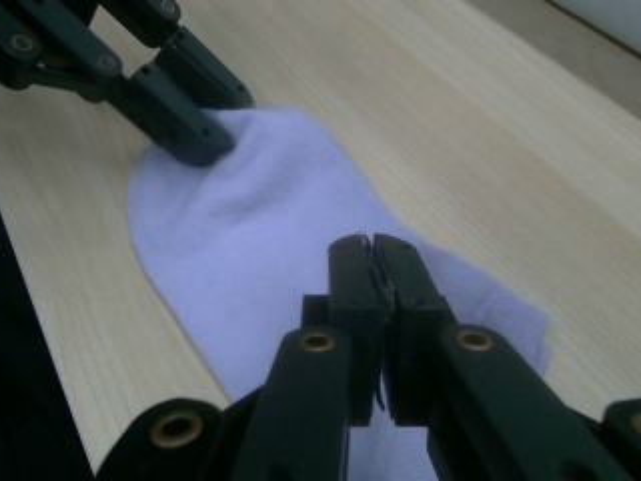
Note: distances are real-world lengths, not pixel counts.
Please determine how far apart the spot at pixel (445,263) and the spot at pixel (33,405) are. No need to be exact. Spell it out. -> twenty-three centimetres
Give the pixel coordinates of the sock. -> (235,229)
